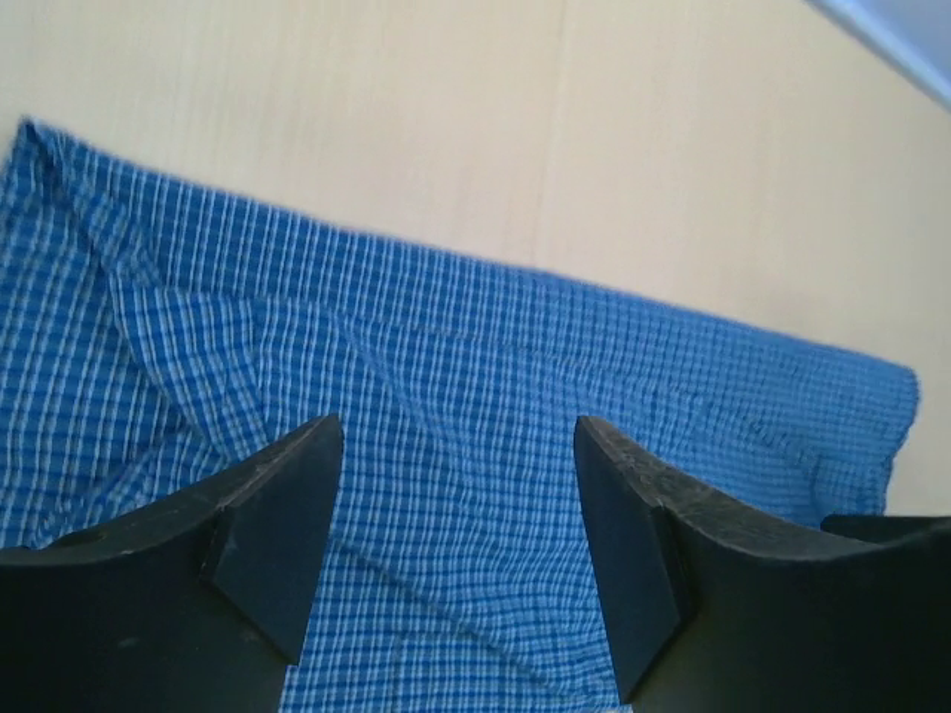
Input: distance gripper fingertips→the cloth at (186, 320), in centimetres? Format: JSON
Output: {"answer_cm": 14.9}
